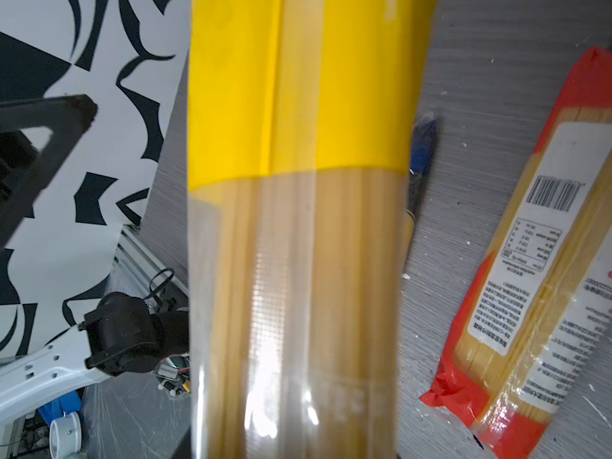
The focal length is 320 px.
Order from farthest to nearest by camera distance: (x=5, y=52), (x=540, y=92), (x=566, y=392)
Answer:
(x=5, y=52) > (x=540, y=92) > (x=566, y=392)

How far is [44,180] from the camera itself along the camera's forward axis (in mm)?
167

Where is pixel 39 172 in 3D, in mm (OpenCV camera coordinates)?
(-145, -29, 165)

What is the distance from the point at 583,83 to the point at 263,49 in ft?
0.933

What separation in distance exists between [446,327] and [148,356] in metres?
0.353

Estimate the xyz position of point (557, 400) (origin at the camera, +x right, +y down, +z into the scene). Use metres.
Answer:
(0.175, 0.112, 0.236)

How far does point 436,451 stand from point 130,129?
27.01 inches

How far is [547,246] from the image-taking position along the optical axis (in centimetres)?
23.7

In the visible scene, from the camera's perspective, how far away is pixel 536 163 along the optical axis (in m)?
0.256

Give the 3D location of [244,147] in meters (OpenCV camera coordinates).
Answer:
(-0.012, -0.014, 0.060)

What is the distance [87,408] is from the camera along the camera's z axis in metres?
0.691

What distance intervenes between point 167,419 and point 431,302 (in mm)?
466

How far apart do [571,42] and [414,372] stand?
28.9 centimetres

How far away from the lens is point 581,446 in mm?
244

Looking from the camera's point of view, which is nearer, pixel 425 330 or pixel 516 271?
pixel 516 271

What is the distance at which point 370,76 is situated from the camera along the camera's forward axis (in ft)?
0.183

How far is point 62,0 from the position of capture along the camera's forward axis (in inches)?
19.04

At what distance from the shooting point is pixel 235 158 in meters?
0.060

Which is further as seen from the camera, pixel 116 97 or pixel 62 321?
pixel 62 321

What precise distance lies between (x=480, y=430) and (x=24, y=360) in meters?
0.486

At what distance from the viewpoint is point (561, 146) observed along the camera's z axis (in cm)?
24.4

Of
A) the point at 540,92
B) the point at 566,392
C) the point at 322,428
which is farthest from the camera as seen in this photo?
the point at 540,92

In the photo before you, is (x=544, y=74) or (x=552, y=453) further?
(x=544, y=74)
